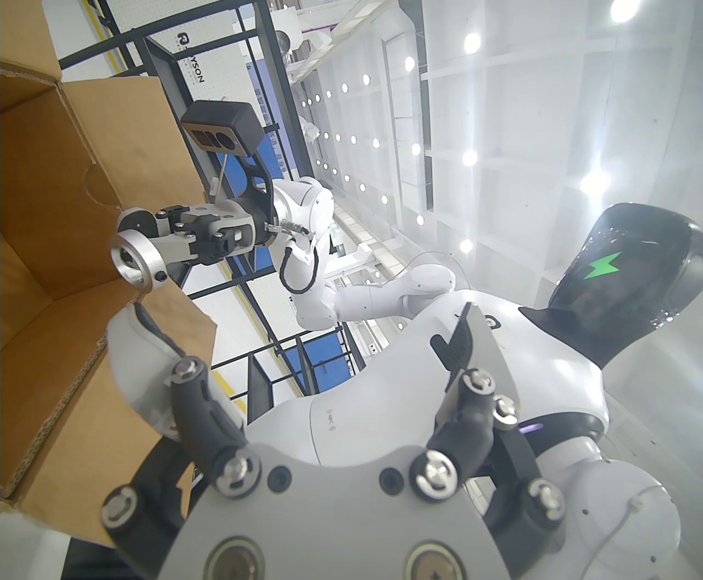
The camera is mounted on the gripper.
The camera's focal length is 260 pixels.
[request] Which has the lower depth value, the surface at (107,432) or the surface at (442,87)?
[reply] the surface at (107,432)
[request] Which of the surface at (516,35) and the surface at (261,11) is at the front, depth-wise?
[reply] the surface at (261,11)
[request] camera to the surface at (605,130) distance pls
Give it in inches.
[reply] approximately 100.1 inches
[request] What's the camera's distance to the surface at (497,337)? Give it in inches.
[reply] approximately 14.6 inches
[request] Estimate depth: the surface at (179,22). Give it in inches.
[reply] approximately 24.0 inches
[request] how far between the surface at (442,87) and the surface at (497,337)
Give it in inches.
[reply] approximately 203.5 inches
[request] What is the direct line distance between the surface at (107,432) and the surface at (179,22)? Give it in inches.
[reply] approximately 37.0 inches
